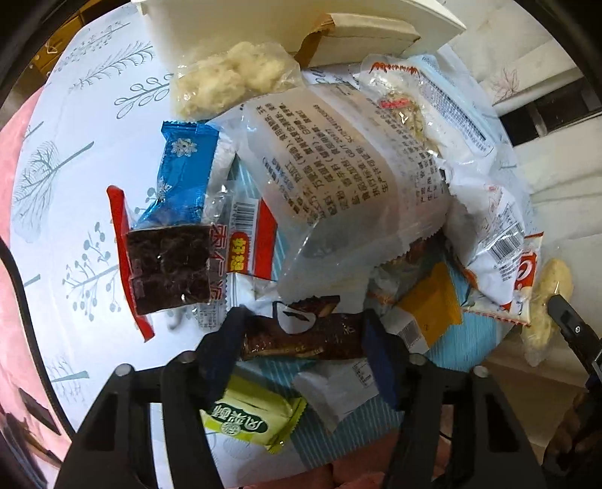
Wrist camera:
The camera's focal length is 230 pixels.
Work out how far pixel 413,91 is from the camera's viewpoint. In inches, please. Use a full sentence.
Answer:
In camera coordinates, pixel 413,91 has a depth of 5.2 inches.
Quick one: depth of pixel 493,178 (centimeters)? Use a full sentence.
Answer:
The distance between the lens and pixel 493,178 is 13.8 centimeters.
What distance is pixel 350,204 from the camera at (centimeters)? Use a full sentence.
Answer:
Relative to the camera, pixel 350,204 sits at a depth of 8.4 centimeters.
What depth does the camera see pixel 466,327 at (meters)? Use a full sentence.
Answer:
From where the picture was taken, pixel 466,327 is about 0.167 meters away.
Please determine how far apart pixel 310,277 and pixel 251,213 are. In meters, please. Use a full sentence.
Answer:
Measured point to point, pixel 310,277 and pixel 251,213 are 0.058 meters apart.
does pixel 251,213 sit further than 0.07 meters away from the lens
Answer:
yes
